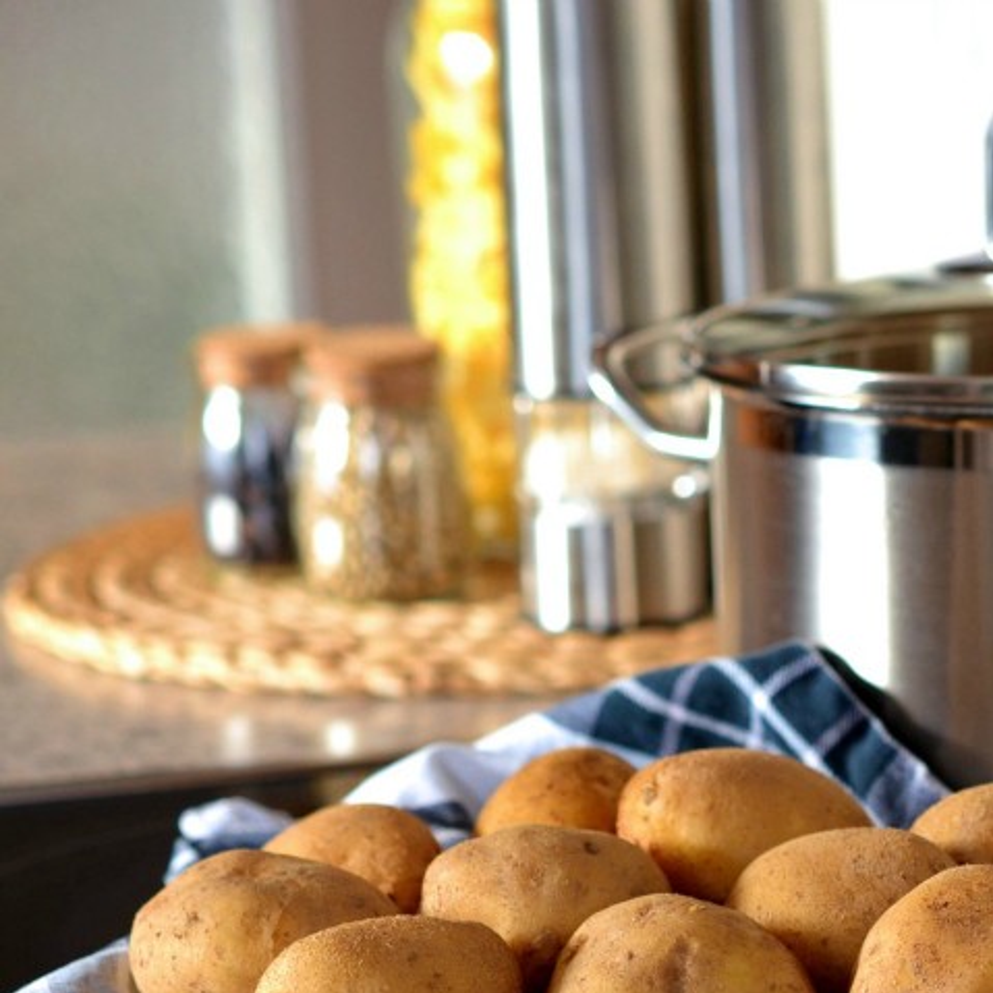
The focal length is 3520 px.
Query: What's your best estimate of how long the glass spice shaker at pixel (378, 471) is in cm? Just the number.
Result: 10.9
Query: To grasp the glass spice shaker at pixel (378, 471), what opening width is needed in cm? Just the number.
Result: 6.6
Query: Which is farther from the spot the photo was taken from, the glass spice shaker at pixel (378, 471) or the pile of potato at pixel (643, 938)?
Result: glass spice shaker
